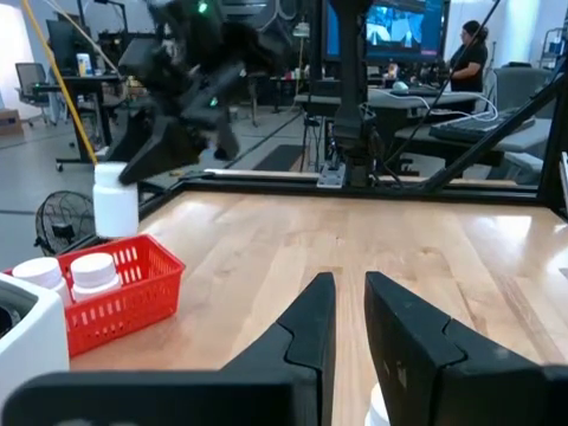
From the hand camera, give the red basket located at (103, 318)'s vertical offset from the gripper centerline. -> Approximately 6.1 in down.
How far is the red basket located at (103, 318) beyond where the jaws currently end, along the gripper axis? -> Still 8.0 in.
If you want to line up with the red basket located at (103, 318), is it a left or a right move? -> Hmm, left.
